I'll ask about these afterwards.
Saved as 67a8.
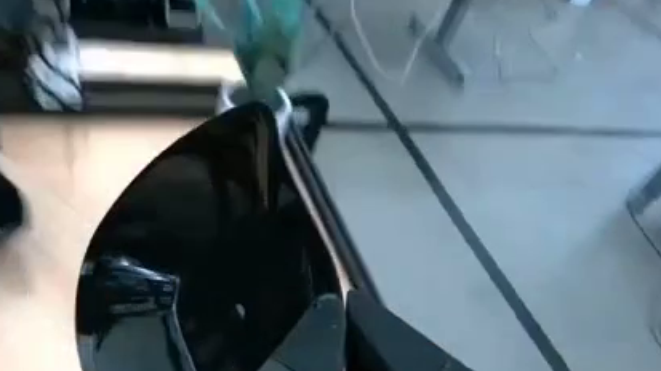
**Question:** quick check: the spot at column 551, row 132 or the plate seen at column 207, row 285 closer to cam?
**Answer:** The plate seen at column 207, row 285

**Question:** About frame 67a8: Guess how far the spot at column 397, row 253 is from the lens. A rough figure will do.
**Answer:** 2.0 m

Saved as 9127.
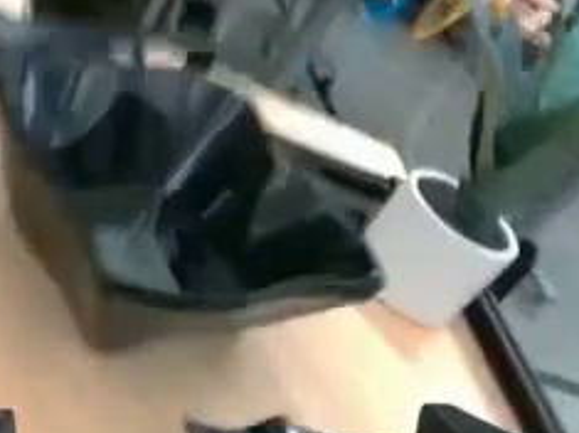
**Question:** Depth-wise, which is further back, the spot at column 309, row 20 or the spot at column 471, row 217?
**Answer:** The spot at column 309, row 20

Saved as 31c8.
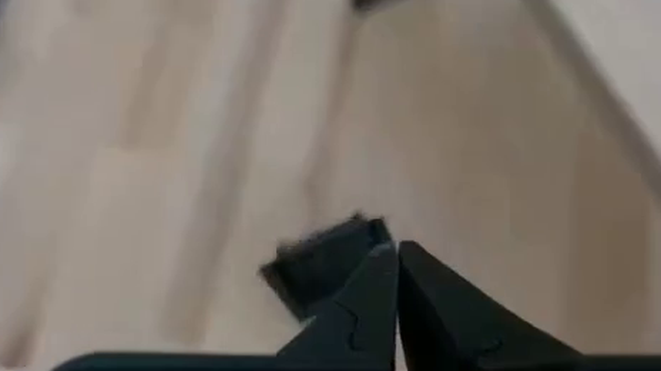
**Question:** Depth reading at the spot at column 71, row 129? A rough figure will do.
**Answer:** 0.3 m

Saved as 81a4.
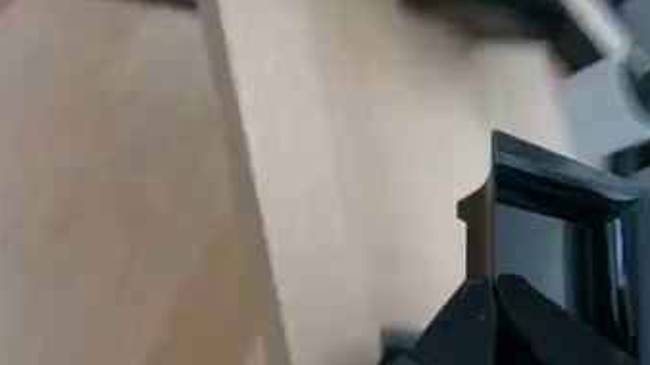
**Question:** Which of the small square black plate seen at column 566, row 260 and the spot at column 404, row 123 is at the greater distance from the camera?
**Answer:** The spot at column 404, row 123

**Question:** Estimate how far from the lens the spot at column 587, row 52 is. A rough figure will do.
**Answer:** 0.6 m

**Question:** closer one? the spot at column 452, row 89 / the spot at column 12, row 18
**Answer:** The spot at column 452, row 89

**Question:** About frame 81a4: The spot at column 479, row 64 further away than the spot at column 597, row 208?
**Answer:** Yep

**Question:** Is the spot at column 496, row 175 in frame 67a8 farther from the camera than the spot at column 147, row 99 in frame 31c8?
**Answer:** Yep

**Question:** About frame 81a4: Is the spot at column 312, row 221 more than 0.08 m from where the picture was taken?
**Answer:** Yep

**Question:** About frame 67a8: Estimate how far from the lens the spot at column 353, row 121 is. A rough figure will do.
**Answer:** 2.6 m

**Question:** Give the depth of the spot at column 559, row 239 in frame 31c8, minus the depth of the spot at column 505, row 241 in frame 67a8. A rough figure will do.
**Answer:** -2.0 m

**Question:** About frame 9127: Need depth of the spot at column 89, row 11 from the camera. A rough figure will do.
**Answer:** 0.5 m

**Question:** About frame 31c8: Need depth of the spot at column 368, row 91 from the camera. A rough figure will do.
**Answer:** 0.3 m

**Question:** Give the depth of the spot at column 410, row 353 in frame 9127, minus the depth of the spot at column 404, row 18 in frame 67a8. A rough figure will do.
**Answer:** -3.1 m

